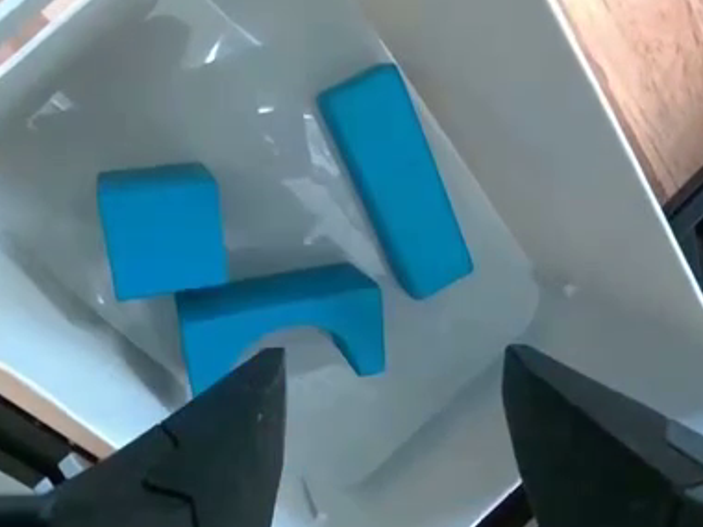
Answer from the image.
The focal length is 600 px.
Which is the more distant of point x=254, y=87 and point x=271, y=370?
Answer: Point x=254, y=87.
what depth is point x=287, y=257 at
No need to be exact.
Answer: 20 centimeters.
What is the Euclidean distance between point x=254, y=87 and point x=206, y=514? No need to be exact.
Answer: 14 centimeters.
Would you say point x=487, y=113 or point x=206, y=514 is farther from the camera?
Answer: Point x=487, y=113.
What's the camera depth reading for point x=626, y=404? No need to be exact.
Answer: 8 centimeters.
Determine whether point x=26, y=428 is positioned at a distance of less than 44 centimeters from the camera.
Answer: Yes.
